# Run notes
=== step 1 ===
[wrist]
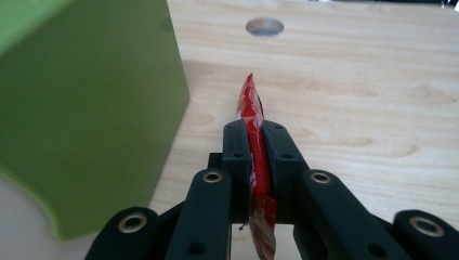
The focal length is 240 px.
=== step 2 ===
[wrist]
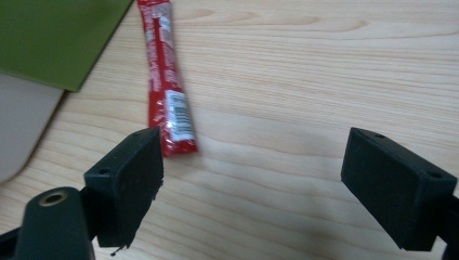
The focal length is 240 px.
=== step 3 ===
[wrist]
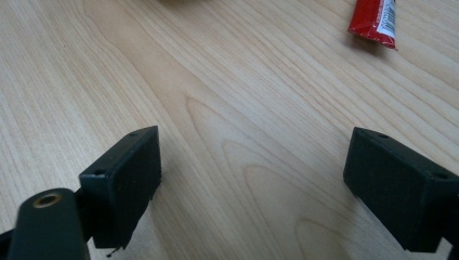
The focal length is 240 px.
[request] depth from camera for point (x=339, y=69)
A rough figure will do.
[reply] The camera is 5 inches from point (x=339, y=69).
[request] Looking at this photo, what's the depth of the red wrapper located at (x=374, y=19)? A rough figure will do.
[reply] Roughly 5 inches from the viewpoint.
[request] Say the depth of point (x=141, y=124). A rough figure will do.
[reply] Somewhere near 4 inches.
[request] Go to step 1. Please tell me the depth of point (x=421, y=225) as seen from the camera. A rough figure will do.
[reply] Roughly 2 inches from the viewpoint.
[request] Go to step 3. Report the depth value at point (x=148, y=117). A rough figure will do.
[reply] Point (x=148, y=117) sits about 5 inches away.
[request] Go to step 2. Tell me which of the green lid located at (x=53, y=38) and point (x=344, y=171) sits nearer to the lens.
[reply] Point (x=344, y=171), it seems.
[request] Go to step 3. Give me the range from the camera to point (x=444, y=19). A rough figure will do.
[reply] 6 inches or so.
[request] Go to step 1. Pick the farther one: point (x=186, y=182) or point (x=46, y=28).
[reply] Point (x=186, y=182), by depth.
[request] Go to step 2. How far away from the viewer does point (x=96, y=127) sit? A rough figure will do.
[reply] That's 6 inches.
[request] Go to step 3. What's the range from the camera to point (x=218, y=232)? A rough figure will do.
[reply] Maybe 4 inches.
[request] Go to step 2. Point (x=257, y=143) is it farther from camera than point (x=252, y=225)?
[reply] yes
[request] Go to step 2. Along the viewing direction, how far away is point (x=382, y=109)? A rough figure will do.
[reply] 5 inches or so.
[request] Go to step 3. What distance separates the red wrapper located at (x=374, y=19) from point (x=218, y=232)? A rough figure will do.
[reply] ~5 inches
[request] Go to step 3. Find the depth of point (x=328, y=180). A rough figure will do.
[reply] 4 inches, roughly.
